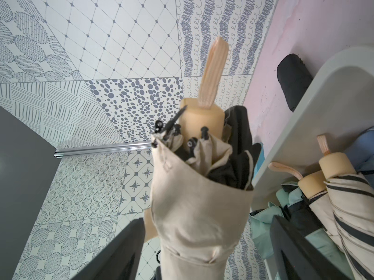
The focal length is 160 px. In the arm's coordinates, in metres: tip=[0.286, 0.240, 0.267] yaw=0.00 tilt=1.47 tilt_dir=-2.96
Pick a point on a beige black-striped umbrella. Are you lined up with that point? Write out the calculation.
Beige black-striped umbrella: at (362, 218)
Spot straight below the gripper: (239, 222)
Gap right in the image ≈ -0.010 m (measured parallel to the ground, though from here the point appears right of the landing spot)
Gap up in the image ≈ -0.035 m (measured parallel to the ground, though from here the point appears above the landing spot)
Image right, in the arm's axes = (cos(yaw), sin(yaw)) = (cos(0.00), sin(0.00)) = (1.000, 0.000)
Image up, in the arm's axes = (-sin(yaw), cos(yaw)) = (0.000, 1.000)
Move = gap right * image right + gap up * image up = -0.010 * (1.000, 0.000) + (-0.035) * (0.000, 1.000) = (-0.010, -0.035) m
New position = tip + move = (0.286, 0.240) + (-0.010, -0.035) = (0.276, 0.205) m
Length of the move = sqrt((-0.010)^2 + (-0.035)^2) = 0.036 m
Lined up (within 0.02 m)? 0.036 >= 0.02, so no
